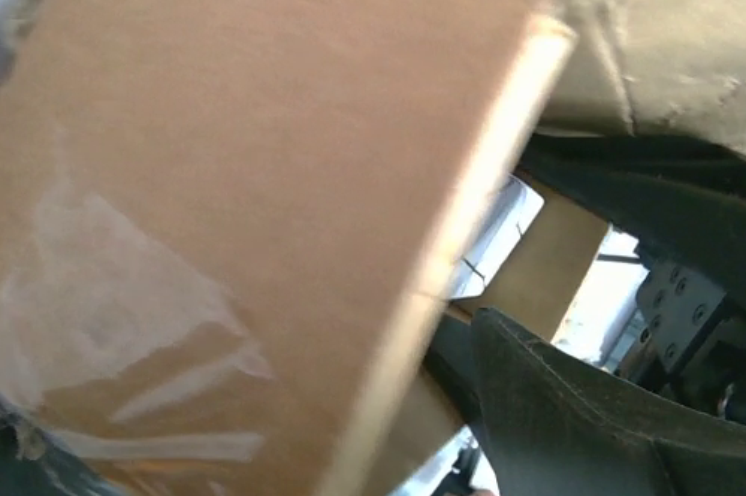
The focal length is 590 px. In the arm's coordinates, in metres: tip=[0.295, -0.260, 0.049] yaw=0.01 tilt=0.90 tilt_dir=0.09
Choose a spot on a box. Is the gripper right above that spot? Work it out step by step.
Box: pixel (259, 123)
Going straight down, the gripper lands at: (231, 258)
Error right in the image ≈ -0.024 m (as if seen from straight overhead; perspective puts the point's pixel right of the landing spot)
Error up in the image ≈ 0.079 m
Image right, in the arm's axes = (cos(yaw), sin(yaw)) = (cos(0.01), sin(0.01)) = (1.000, 0.010)
Image up, in the arm's axes = (-sin(yaw), cos(yaw)) = (-0.010, 1.000)
Move = error right · image right + error up · image up = -0.024 · (1.000, 0.010) + 0.079 · (-0.010, 1.000) = (-0.025, 0.079) m
New position = tip + move = (0.295, -0.260) + (-0.025, 0.079) = (0.270, -0.181) m
Length of the move = √((-0.025)² + 0.079²) = 0.083 m
Lined up (within 0.02 m)? 0.083 ≥ 0.02, so no
